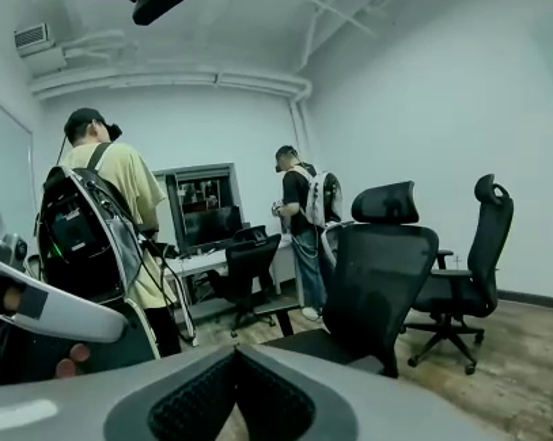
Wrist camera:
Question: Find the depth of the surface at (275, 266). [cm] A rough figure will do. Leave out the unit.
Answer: 272

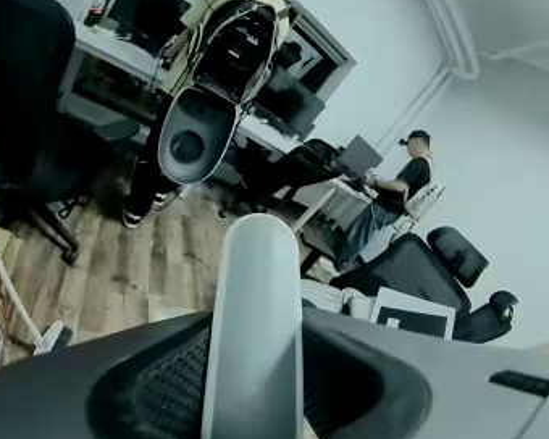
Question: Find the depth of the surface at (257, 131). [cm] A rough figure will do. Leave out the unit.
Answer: 171

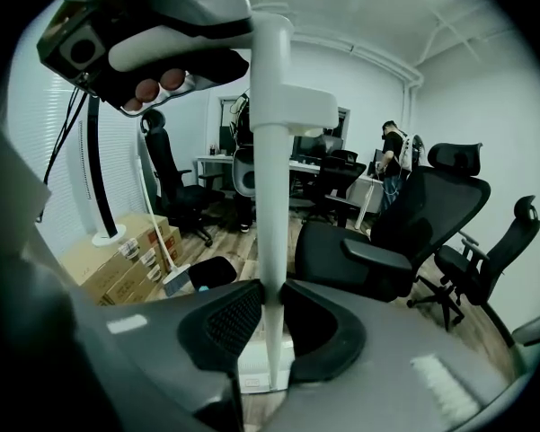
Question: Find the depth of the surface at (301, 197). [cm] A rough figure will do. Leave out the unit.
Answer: 274

